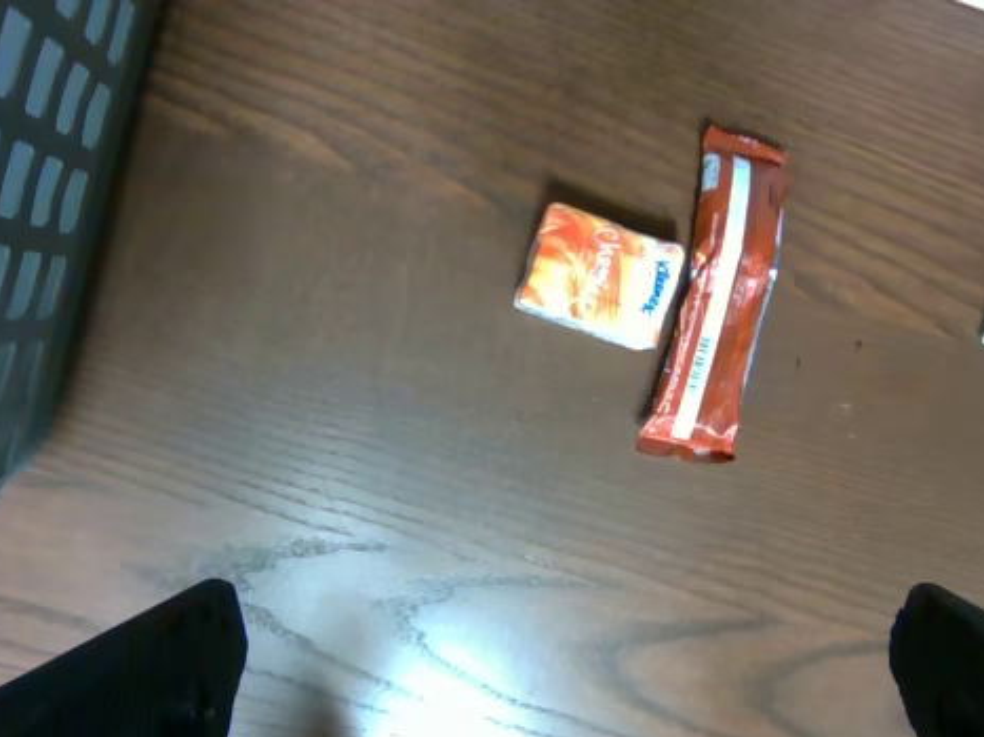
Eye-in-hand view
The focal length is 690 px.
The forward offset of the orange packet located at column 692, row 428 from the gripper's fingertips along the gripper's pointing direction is 9.1 in.
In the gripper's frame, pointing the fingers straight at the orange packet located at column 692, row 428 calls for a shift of 2.6 in right and 4.1 in down.
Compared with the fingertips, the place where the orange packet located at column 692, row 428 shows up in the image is higher.
